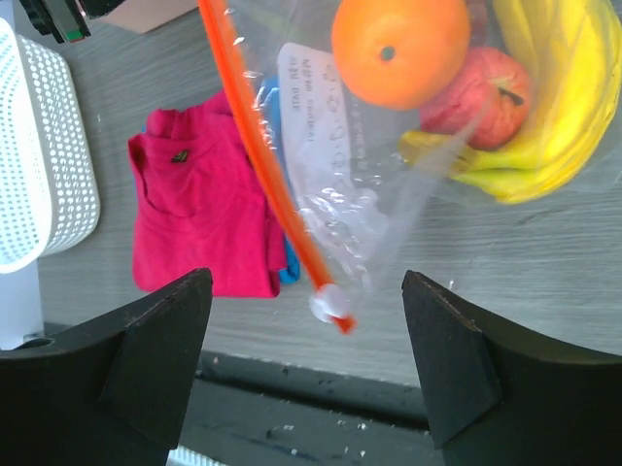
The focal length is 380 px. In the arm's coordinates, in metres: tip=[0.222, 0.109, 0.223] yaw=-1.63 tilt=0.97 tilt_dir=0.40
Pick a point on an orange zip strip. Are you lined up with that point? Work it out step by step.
Orange zip strip: pixel (249, 133)
Where the gripper would land if lowered vertically: (441, 246)
Gap right in the image: about -0.038 m
Gap up in the image: about 0.062 m
Image right, in the arm's axes = (cos(yaw), sin(yaw)) = (cos(-1.63), sin(-1.63)) = (-0.059, -0.998)
Image up, in the arm's axes = (-sin(yaw), cos(yaw)) = (0.998, -0.059)
Move = gap right * image right + gap up * image up = -0.038 * (-0.059, -0.998) + 0.062 * (0.998, -0.059) = (0.064, 0.034) m
Target = tip + move = (0.222, 0.109) + (0.064, 0.034) = (0.286, 0.143) m
Distance to move = sqrt(0.064^2 + 0.034^2) = 0.072 m
Lined up (within 0.02 m)? 0.072 >= 0.02, so no
